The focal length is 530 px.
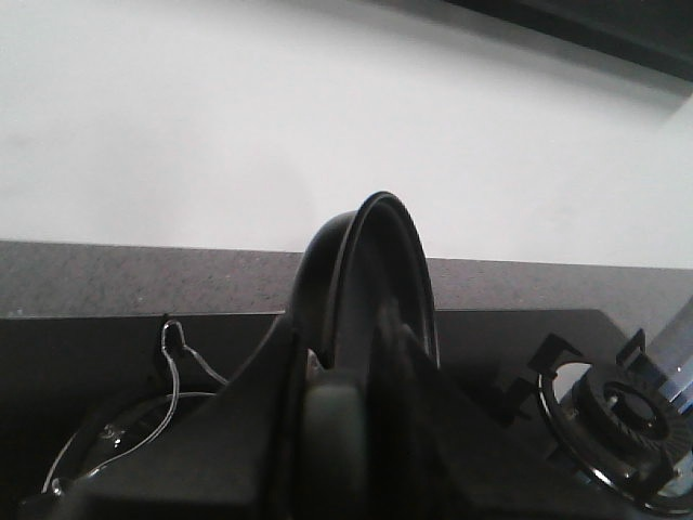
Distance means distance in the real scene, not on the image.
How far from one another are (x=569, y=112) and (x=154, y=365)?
0.523 m

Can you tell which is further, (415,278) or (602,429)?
(602,429)

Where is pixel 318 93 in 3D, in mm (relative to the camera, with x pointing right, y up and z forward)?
(-26, 132, 492)

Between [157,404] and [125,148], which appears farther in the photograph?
[125,148]

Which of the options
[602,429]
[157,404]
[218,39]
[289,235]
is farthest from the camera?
[289,235]

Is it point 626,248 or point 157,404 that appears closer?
point 157,404

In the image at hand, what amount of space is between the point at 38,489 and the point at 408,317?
251 millimetres

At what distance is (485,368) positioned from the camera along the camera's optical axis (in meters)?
0.571

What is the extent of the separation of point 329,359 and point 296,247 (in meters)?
0.472

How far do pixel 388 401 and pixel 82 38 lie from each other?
1.300ft

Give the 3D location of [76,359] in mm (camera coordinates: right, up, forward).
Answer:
(-207, -94, 409)

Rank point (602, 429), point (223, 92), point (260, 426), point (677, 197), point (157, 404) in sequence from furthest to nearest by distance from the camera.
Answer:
point (677, 197), point (602, 429), point (223, 92), point (157, 404), point (260, 426)

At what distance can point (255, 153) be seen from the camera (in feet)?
1.665

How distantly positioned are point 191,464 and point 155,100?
0.427m

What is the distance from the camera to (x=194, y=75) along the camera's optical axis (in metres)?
0.438

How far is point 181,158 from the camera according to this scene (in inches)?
19.03

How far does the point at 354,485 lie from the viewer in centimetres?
8.8

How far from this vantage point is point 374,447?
93 millimetres

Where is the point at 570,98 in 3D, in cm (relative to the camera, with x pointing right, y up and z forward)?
(25.5, 15.8, 61.3)

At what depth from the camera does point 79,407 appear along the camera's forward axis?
379 mm

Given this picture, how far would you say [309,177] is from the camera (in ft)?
1.801

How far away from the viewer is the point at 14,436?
347 mm

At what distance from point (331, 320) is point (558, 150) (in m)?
0.592
